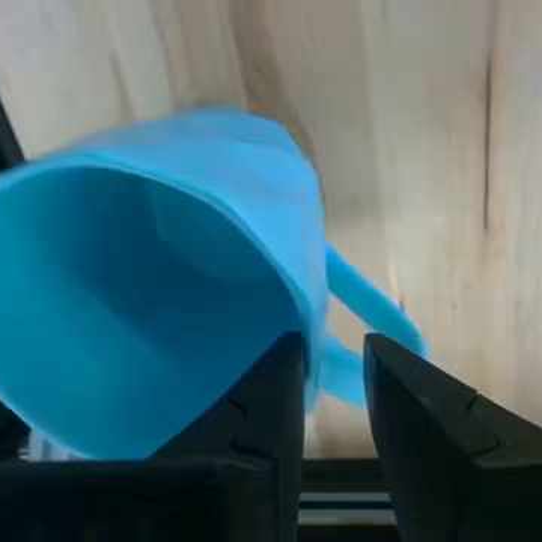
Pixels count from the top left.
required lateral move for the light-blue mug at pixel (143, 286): Left
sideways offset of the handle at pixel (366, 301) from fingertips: Right by 1.2 centimetres
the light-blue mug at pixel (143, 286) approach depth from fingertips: 6.0 centimetres
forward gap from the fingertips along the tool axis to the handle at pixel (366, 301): 5.3 centimetres
